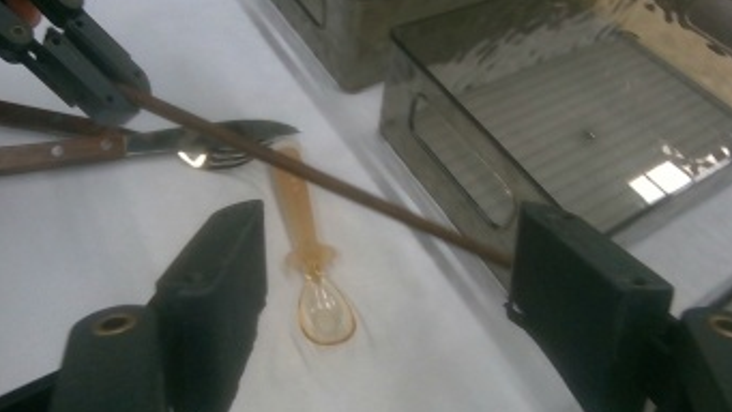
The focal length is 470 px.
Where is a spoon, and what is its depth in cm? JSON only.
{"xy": [323, 305], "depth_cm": 24.1}
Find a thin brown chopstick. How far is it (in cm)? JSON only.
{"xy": [155, 106], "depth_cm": 20.2}
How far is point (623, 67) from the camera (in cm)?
36.7
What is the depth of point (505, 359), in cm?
23.1
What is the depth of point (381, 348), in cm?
23.1
